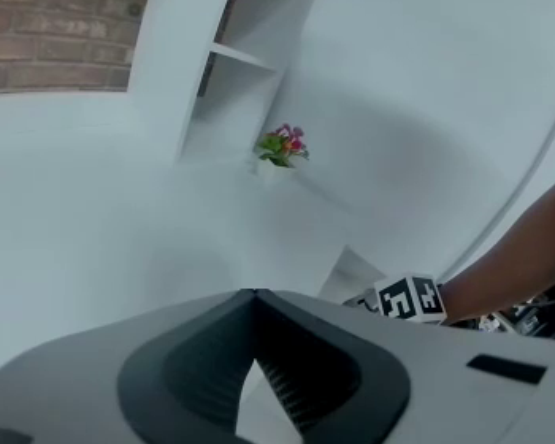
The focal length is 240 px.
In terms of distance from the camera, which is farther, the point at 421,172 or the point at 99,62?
the point at 421,172

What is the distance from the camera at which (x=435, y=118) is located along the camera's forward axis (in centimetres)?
57.1

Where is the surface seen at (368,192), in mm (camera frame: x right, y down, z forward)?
(291, -86, 744)

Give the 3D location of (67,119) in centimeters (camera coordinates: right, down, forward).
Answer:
(-45.5, -20.1, 36.8)

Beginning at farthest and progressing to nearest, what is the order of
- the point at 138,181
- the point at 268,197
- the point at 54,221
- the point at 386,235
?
the point at 386,235
the point at 268,197
the point at 138,181
the point at 54,221

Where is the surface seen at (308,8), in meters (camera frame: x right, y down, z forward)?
(0.093, -0.521, 0.445)

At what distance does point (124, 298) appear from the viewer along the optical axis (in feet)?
0.78

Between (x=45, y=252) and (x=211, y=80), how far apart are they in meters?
0.65

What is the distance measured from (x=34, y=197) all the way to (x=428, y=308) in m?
0.56

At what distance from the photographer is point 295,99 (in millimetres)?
722

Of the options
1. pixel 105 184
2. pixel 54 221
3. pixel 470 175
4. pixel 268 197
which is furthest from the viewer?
pixel 470 175

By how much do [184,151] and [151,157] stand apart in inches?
3.73

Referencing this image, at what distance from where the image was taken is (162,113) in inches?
16.30

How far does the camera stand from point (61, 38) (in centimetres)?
29.1

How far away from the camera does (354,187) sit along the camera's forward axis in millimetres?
759

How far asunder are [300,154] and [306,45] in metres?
0.41

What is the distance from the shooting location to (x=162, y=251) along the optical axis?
306 mm

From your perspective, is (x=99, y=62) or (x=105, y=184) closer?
(x=105, y=184)

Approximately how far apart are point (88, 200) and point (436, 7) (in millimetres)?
930

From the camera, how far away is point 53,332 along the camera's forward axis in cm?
17.2

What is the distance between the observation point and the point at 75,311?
0.648ft

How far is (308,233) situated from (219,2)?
0.46 metres

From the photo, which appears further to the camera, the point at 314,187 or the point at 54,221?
the point at 314,187
